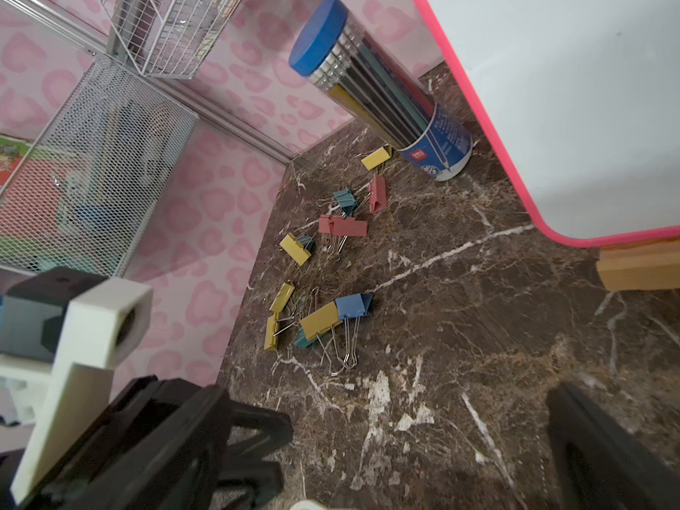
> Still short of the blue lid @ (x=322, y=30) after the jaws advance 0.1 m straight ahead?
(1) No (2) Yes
(2)
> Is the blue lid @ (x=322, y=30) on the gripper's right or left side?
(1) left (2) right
(1)
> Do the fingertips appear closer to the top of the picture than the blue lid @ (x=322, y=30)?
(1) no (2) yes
(1)
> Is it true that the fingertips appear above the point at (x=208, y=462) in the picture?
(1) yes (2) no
(1)
